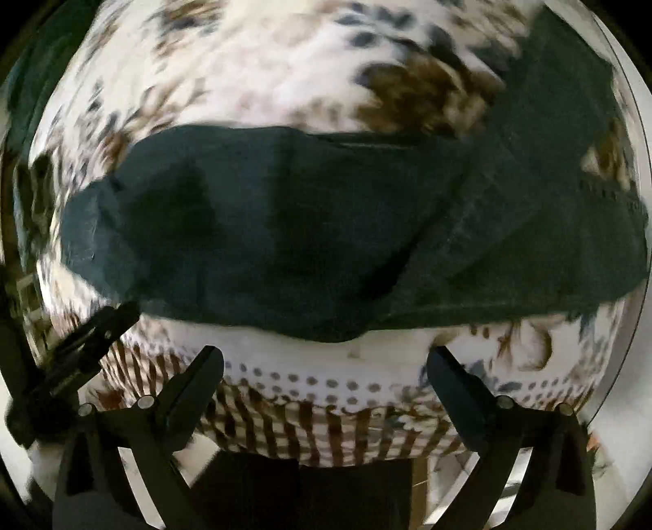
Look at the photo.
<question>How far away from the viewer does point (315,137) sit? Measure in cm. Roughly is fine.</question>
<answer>19 centimetres</answer>
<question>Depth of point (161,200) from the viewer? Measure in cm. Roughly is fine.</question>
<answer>24 centimetres</answer>
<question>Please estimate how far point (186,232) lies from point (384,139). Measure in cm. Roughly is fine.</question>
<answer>22 centimetres</answer>
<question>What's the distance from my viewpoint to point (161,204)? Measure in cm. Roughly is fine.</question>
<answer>24 centimetres</answer>
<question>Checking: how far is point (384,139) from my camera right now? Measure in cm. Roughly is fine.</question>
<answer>19 centimetres</answer>
